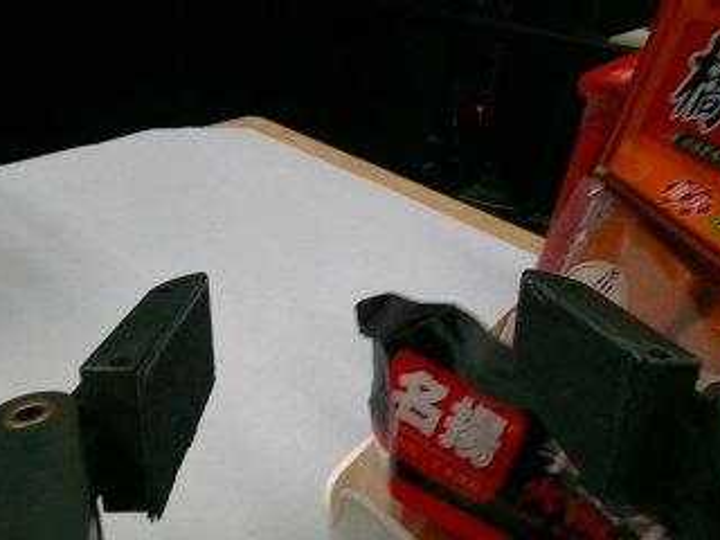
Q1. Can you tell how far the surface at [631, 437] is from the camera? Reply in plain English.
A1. Looks like 7.0 cm.

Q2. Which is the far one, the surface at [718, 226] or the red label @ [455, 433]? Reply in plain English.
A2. Probably the surface at [718, 226].

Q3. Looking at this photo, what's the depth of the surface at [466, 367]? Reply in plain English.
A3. 13.5 cm.

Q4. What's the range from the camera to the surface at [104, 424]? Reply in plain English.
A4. The surface at [104, 424] sits about 6.3 cm away.

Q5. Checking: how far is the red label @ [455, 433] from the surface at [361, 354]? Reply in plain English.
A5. 19.6 cm or so.

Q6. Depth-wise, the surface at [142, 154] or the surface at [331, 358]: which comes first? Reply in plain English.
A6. The surface at [331, 358] is closer to the camera.

